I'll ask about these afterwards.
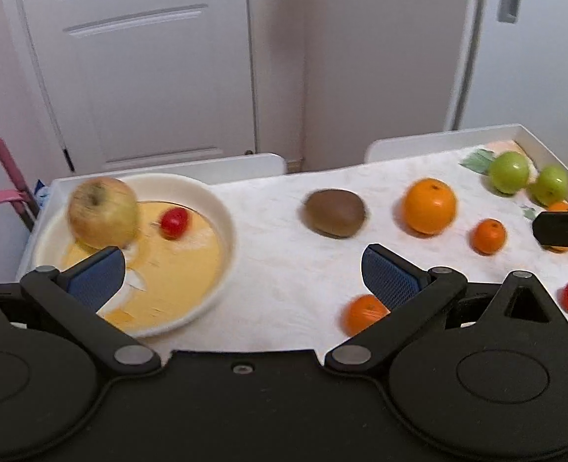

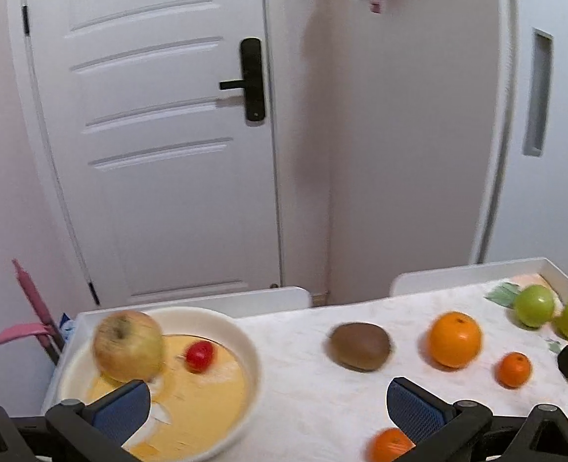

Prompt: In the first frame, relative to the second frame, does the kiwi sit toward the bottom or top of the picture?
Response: Top.

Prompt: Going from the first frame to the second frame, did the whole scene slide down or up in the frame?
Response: Down.

